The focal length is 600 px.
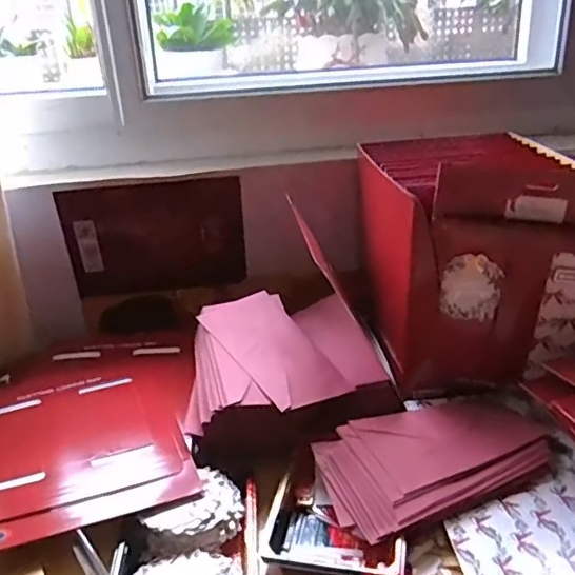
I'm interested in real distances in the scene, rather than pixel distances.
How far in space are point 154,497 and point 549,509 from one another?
1.103 feet

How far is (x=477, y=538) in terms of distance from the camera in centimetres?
48.7

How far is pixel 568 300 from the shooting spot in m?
0.59

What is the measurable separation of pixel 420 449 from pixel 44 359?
18.79 inches

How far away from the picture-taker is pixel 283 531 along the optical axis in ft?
1.67

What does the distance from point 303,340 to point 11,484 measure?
313 millimetres

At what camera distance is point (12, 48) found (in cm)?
116.5

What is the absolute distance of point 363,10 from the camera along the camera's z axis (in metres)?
1.05

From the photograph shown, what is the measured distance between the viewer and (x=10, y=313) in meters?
0.74

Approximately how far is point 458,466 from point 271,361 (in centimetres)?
20.4

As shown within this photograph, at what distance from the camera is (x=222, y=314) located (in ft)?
2.25

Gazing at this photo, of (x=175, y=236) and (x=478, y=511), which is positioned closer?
(x=478, y=511)

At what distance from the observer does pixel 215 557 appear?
48.0 centimetres

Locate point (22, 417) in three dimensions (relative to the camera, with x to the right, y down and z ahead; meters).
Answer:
(-0.278, 0.136, 0.630)

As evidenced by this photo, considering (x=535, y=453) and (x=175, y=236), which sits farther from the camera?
(x=175, y=236)

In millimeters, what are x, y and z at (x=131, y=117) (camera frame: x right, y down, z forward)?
(-207, -226, 797)

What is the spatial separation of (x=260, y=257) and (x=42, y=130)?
1.123 feet

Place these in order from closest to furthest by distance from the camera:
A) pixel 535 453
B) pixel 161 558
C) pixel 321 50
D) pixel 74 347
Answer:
pixel 161 558 → pixel 535 453 → pixel 74 347 → pixel 321 50

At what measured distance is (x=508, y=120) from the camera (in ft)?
3.09

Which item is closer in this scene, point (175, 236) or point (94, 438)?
point (94, 438)

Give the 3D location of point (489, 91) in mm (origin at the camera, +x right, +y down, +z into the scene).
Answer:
(310, -302, 924)

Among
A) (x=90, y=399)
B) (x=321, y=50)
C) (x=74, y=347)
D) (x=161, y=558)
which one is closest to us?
(x=161, y=558)

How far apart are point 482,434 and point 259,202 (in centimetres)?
39.8
